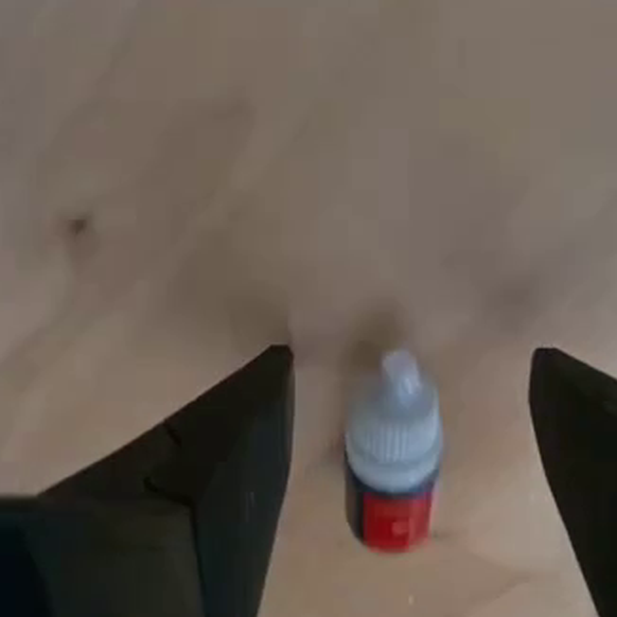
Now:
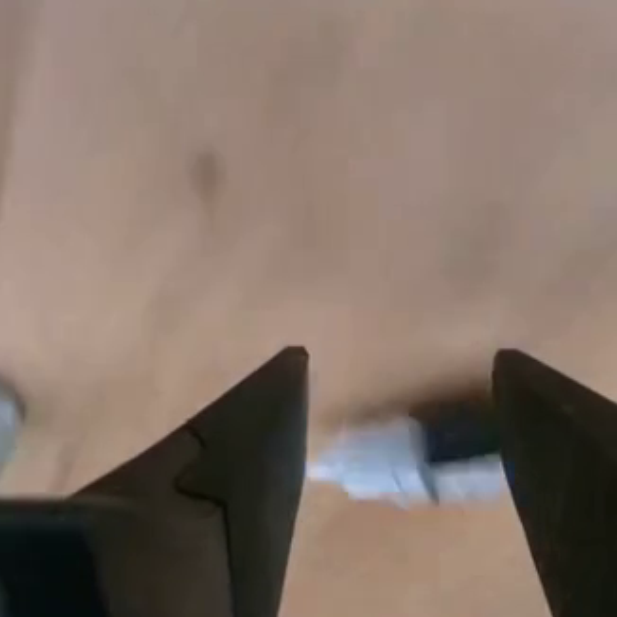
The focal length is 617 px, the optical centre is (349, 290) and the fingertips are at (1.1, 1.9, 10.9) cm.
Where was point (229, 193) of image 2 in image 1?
[102, 251]
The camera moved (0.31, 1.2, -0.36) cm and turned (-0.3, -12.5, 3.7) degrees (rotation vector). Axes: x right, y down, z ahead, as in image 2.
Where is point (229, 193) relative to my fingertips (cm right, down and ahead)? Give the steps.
In image 1: (102, 251)
Lens distortion: small
Without the rotation = (102, 251) rotated by (0.3, 12.5, -3.7) degrees = (246, 261)
Parallax in y = 261 - 193 = 68 px
Pixels from centre = 261 - 290 = -29 px
Depth = (focal length · move down - pixels from centre · move ahead) / parallax = (617 · 1.2 - (-29) · (-0.36)) / 68 = (740.4 - 10.44) / 68 = 729.96 / 68 = 10.7 cm
Right of the camera = (x - centre x) · depth / focal length = (229 - 349) · 10.7 / 617 = -2.1 cm
Down from the camera = (y - centre y) · depth / focal length = (193 - 290) · 10.7 / 617 = -1.7 cm
Offset = (right, down, depth) - fingertips = (-2.1, -1.7, 10.7) - (1.1, 1.9, 10.9) = (-3.2, -3.6, -0.2) cm
Would the fingertips close on that exact spot? no
